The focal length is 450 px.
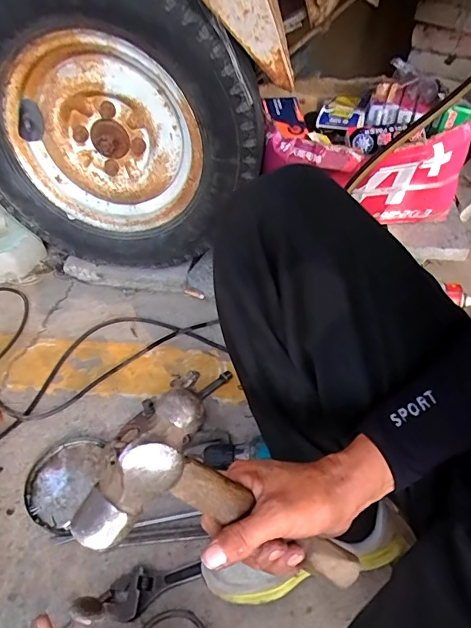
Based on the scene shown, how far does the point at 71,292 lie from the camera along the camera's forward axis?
0.949 m

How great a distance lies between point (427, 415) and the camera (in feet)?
1.168

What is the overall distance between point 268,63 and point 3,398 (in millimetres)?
682

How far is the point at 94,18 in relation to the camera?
667mm

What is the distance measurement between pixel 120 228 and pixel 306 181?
60.4cm

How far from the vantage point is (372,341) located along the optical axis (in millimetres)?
381

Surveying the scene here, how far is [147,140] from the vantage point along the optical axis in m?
0.815

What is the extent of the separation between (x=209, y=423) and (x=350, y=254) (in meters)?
0.461

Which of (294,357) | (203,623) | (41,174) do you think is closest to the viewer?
(294,357)

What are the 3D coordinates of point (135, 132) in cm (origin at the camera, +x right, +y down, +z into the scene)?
(-17.2, -31.0, 80.5)

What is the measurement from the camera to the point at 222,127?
761 millimetres

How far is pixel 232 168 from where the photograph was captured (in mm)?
799

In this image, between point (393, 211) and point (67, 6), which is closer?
point (67, 6)

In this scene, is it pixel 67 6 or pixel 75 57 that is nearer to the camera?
pixel 67 6

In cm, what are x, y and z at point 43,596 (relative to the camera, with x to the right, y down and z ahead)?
(-25.8, 38.0, 58.2)

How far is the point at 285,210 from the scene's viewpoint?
361mm

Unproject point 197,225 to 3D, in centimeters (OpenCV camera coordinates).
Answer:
(-7.2, -16.6, 87.8)

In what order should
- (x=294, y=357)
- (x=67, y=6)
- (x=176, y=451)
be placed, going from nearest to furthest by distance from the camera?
(x=176, y=451)
(x=294, y=357)
(x=67, y=6)

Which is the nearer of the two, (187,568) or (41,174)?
(187,568)

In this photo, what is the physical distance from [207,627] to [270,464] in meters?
0.371

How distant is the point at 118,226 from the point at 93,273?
12.8cm

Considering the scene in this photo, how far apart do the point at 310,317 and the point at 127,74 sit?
0.571 m

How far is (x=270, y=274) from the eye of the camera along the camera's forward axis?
363mm
